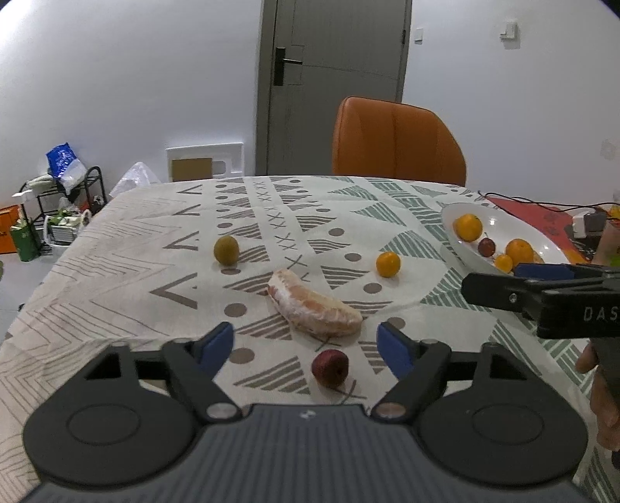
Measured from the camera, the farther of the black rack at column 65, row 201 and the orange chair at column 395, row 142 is the black rack.
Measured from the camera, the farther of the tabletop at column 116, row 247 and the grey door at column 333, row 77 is the grey door.
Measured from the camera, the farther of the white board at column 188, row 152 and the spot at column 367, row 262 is the white board at column 188, row 152.
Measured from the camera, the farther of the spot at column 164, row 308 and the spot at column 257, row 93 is the spot at column 257, row 93.
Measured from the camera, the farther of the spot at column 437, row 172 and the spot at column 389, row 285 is the spot at column 437, row 172.
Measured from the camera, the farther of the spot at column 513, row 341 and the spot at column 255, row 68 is the spot at column 255, row 68.
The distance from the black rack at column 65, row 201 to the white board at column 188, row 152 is 84 cm.
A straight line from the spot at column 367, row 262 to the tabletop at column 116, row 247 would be 29 cm long.
